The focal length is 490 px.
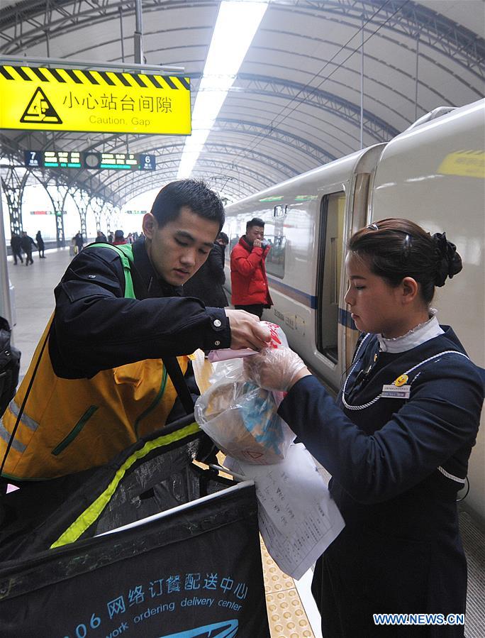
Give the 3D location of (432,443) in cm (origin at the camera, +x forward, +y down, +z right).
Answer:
(105, 26, 40)

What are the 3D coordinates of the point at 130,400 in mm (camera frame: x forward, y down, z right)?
(1354, 224, -306)

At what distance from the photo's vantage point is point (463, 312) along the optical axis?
2.62 m

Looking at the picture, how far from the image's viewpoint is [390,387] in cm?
120

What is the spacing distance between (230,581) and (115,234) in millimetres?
11618

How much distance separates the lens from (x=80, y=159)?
12.2 m

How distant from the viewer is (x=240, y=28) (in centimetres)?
1447

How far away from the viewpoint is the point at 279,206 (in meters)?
7.02

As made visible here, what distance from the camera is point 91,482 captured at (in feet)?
3.34

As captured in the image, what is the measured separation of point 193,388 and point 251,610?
0.76 meters

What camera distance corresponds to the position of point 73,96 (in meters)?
5.95

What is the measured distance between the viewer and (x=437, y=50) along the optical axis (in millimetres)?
13562

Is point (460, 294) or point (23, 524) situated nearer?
point (23, 524)

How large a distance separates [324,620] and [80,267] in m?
1.23

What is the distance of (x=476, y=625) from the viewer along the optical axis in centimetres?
209

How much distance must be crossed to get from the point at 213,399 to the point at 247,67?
66.7 ft

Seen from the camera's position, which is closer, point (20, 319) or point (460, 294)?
point (460, 294)

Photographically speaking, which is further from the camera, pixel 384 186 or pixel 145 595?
pixel 384 186

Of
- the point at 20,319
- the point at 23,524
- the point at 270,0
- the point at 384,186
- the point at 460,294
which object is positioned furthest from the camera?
the point at 270,0

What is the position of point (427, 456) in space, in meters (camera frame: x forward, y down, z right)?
(1.05, 0.29, 0.39)

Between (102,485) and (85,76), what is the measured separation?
6134 millimetres

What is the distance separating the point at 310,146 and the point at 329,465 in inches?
1097

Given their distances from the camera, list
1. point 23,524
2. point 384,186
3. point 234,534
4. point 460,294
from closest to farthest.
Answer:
point 234,534, point 23,524, point 460,294, point 384,186
